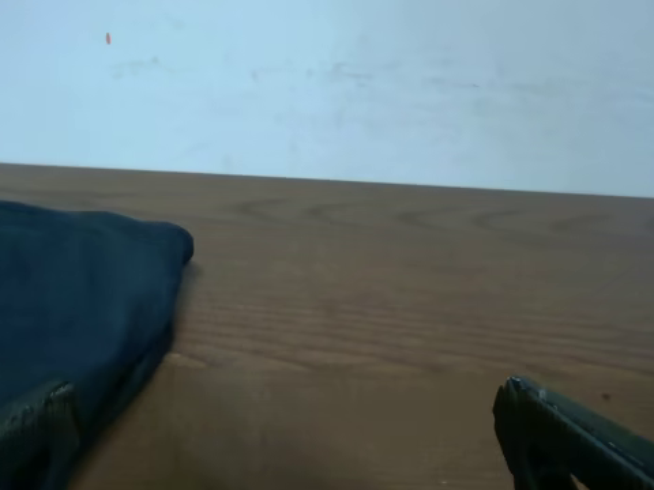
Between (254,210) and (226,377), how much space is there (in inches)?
10.00

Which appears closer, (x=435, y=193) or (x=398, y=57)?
(x=398, y=57)

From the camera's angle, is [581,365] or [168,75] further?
[168,75]

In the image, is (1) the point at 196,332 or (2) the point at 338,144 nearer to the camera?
(1) the point at 196,332

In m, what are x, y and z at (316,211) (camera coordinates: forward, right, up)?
(0.530, -0.013, 0.040)

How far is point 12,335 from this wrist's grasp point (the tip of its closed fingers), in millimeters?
197

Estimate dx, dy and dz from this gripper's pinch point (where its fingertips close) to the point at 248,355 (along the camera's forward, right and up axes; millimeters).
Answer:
(227, -49, -48)

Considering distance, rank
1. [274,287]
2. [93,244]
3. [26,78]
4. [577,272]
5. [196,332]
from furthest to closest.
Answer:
[26,78]
[577,272]
[274,287]
[196,332]
[93,244]

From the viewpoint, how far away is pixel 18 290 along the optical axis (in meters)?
0.24

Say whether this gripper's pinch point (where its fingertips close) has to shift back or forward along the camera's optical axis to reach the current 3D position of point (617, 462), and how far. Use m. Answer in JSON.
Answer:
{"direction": "back", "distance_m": 0.029}

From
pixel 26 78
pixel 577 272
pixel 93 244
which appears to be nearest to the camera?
pixel 93 244

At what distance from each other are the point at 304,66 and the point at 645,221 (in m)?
0.48

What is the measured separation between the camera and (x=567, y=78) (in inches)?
22.73

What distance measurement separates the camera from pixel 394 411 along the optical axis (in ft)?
0.97

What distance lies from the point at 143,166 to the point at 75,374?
0.44 meters

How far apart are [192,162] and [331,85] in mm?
214

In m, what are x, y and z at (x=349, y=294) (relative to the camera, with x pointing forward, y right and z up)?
(0.399, 0.019, -0.044)

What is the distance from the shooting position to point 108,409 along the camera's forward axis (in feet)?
0.81

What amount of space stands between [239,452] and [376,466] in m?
0.08

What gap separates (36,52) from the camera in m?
0.51

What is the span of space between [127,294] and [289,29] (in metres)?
0.39

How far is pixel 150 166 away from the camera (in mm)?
595

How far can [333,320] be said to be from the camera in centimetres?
36.5

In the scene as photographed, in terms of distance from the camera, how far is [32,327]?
0.23 meters

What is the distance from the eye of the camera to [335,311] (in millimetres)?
376

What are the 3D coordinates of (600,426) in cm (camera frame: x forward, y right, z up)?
(7.3, 4.3, -2.9)

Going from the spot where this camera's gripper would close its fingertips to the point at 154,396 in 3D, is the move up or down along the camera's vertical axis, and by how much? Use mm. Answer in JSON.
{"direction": "down", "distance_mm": 66}
